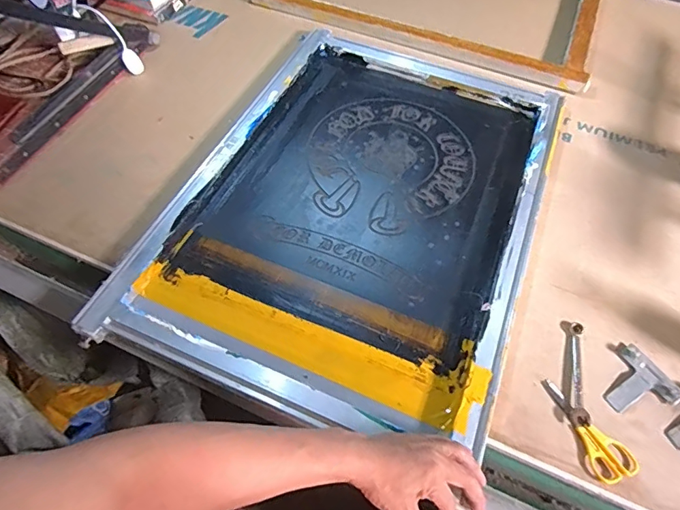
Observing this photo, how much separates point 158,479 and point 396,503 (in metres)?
0.235

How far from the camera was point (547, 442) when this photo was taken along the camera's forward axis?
572 mm

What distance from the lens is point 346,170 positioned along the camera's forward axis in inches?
31.70

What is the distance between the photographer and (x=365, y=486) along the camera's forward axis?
1.559 ft

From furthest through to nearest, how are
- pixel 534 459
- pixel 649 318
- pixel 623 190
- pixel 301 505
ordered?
pixel 301 505
pixel 623 190
pixel 649 318
pixel 534 459

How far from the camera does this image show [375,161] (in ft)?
2.693

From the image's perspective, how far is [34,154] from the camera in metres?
0.801

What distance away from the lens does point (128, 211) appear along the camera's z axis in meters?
0.751

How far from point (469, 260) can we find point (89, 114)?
743mm

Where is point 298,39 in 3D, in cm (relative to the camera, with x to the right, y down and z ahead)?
(-9.0, -46.7, 99.3)

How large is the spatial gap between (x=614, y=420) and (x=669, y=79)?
795 mm

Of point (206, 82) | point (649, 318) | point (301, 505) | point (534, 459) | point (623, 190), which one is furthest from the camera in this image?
point (301, 505)

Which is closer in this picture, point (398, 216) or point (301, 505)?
point (398, 216)

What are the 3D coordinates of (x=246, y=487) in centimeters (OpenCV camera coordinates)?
(-8.6, 21.4, 43.0)

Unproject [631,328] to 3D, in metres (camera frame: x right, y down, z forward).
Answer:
(0.414, 0.104, 0.660)

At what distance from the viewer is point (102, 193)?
77.2cm

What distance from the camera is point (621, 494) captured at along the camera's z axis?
544 mm

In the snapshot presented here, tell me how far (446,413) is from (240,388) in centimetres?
26.0

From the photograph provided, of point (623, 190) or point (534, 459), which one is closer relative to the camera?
point (534, 459)

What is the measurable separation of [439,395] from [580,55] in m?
0.798

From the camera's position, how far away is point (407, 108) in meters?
0.904

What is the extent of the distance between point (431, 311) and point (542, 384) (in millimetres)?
169
